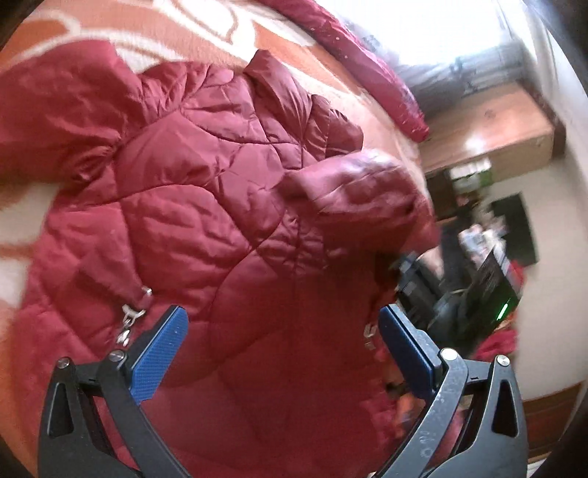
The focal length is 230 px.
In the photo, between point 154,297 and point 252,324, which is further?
point 252,324

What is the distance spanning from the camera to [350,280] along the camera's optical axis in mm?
267

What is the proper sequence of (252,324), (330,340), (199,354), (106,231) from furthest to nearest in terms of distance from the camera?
(330,340), (252,324), (199,354), (106,231)

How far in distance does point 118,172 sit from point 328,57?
771mm

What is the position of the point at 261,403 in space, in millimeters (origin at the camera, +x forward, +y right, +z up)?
(166, -20, -148)

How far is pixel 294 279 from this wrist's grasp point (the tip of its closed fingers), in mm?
92

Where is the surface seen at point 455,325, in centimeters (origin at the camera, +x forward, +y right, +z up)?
(13.6, 14.2, -7.0)

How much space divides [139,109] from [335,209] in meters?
0.192

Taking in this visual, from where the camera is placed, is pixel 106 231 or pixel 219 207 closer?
pixel 106 231

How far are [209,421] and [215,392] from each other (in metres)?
0.028

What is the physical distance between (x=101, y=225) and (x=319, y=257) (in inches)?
8.35

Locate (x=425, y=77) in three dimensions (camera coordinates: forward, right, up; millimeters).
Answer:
(1280, 1237, 1416)

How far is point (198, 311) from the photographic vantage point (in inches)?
6.18

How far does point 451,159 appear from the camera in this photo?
1548 mm

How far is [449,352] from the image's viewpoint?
0.201 ft

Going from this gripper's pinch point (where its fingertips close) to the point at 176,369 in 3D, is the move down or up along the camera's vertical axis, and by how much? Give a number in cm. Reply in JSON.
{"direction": "down", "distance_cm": 6.1}

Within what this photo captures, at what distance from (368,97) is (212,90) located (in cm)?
75.2

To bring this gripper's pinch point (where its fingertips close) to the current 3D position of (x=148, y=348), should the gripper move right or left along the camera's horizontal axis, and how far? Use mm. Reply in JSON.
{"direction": "left", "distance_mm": 52}

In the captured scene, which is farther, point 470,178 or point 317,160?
point 470,178

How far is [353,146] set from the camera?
0.349 metres

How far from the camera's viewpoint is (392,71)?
800 mm

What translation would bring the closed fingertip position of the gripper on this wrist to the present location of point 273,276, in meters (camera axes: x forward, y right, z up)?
(0.078, -0.008, 0.001)

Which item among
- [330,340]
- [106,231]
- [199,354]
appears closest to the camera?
[106,231]

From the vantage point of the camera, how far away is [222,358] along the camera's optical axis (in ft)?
0.522

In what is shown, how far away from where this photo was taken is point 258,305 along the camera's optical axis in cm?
19.0

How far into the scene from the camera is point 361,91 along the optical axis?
2.176 ft

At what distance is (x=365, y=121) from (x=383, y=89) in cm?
37.9
